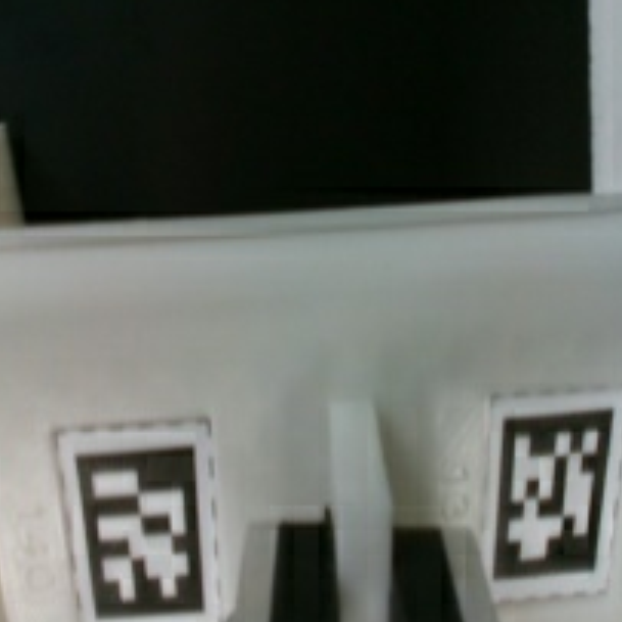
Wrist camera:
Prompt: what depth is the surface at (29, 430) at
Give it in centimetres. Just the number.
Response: 7.8

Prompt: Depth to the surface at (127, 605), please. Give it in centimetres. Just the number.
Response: 8.5

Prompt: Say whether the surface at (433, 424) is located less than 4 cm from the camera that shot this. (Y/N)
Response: N.

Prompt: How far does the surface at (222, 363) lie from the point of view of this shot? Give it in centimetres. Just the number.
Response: 7.6

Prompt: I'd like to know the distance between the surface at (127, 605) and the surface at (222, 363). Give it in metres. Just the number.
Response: 0.031

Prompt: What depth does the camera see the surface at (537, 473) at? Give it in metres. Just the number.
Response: 0.082

